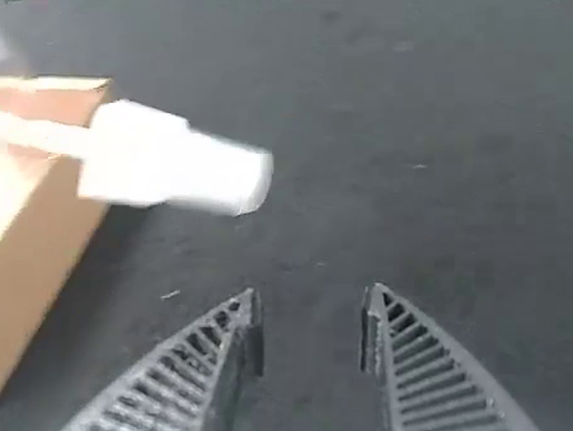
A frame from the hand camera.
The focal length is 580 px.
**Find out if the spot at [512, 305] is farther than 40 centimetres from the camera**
No.

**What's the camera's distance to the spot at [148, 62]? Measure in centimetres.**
35.6 centimetres from the camera.

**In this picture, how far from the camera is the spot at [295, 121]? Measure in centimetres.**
It's 29.8 centimetres away.

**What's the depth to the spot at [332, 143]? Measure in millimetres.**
The spot at [332, 143] sits about 283 millimetres away.

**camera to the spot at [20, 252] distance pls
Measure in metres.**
Around 0.251 metres.

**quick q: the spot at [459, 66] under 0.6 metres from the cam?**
Yes.

